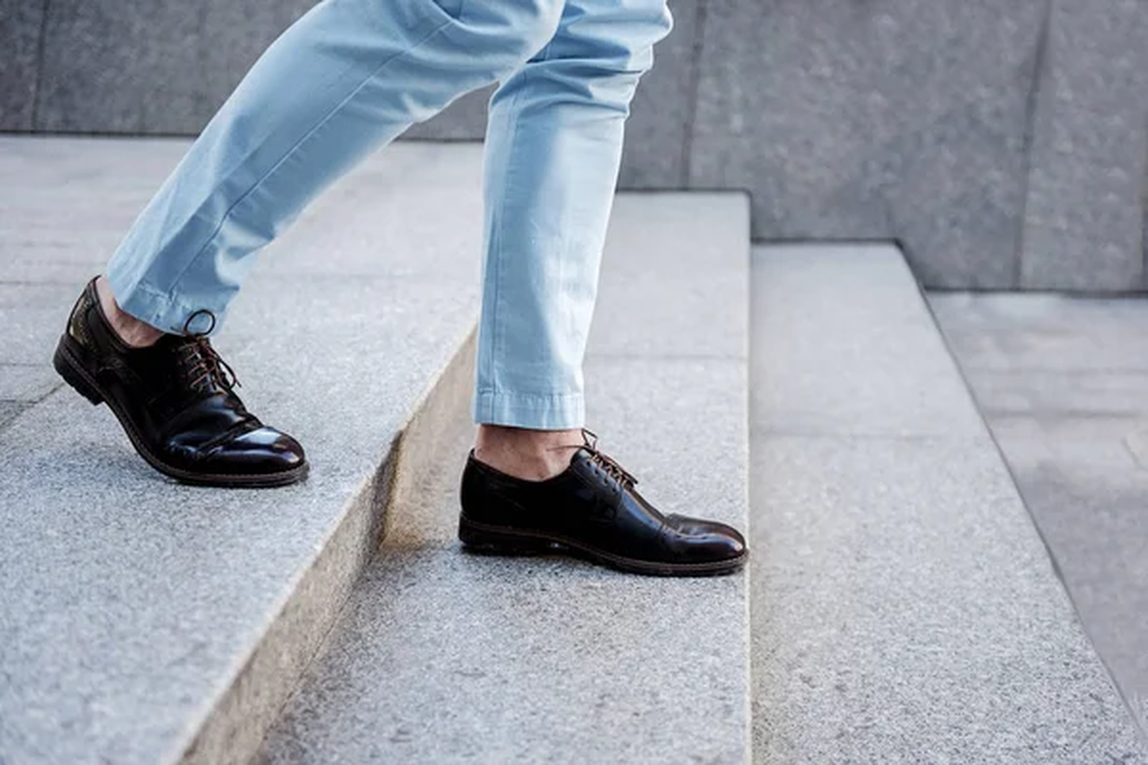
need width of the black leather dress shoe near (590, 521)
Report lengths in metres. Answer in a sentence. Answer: The span of the black leather dress shoe near (590, 521) from edge to edge is 0.12 m.
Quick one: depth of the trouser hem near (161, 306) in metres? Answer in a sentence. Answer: The range from the camera to the trouser hem near (161, 306) is 2.18 m.
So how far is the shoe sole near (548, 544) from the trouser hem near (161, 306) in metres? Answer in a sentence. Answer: A string stretched from the shoe sole near (548, 544) to the trouser hem near (161, 306) would measure 0.47 m.
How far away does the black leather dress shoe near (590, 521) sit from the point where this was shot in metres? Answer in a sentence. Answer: The black leather dress shoe near (590, 521) has a depth from the camera of 2.30 m.
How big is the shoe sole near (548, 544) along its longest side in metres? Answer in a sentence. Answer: Based on the photo, the length of the shoe sole near (548, 544) is estimated at 0.29 m.
